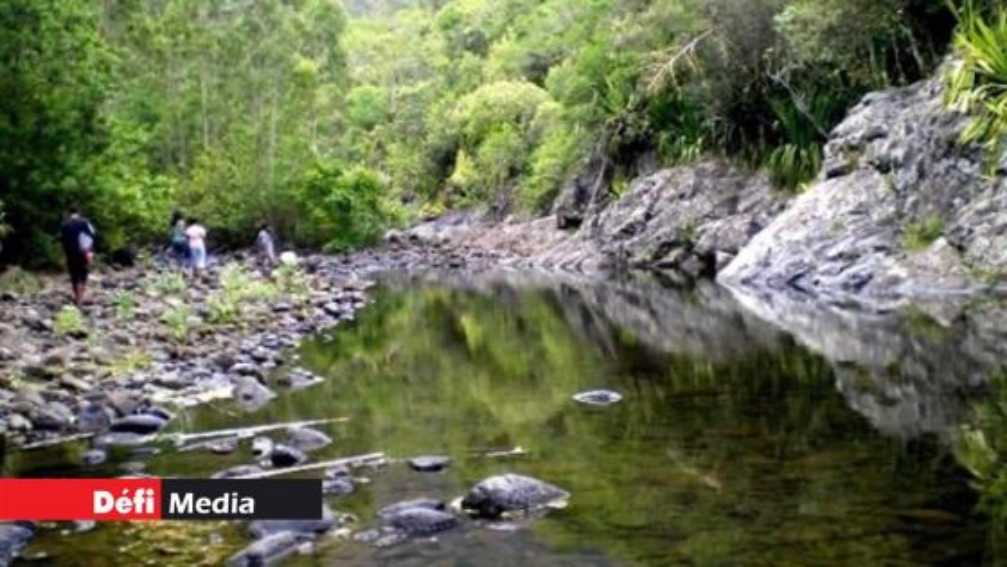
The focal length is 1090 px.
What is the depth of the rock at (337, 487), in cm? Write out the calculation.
Edges: (322, 486), (355, 486)
Actual size ≈ 24.1 cm
Size in the image = 355 - 322 = 33 px
Distance from the camera = focal length · actual size / size in the image = 1090 · 24.1 / 33 = 796.0 cm
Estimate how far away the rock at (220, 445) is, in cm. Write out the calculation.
Edges: (206, 448), (238, 443)
Actual size ≈ 28.1 cm
Size in the image = √((238 - 206)² + (448 - 443)²) = 32 px
Distance from the camera = focal length · actual size / size in the image = 1090 · 28.1 / 32 = 957.2 cm
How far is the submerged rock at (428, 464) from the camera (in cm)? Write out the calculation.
Edges: (406, 462), (450, 462)
Actual size ≈ 35.4 cm
Size in the image = 450 - 406 = 44 px
Distance from the camera = focal length · actual size / size in the image = 1090 · 35.4 / 44 = 877.0 cm
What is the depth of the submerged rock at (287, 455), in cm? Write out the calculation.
Edges: (268, 457), (306, 455)
Actual size ≈ 31.0 cm
Size in the image = √((306 - 268)² + (457 - 455)²) = 38 px
Distance from the camera = focal length · actual size / size in the image = 1090 · 31.0 / 38 = 889.2 cm
